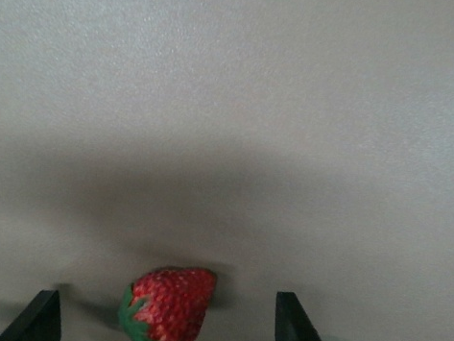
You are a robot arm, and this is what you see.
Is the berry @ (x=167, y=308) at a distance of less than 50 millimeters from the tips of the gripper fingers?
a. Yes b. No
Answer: a. Yes
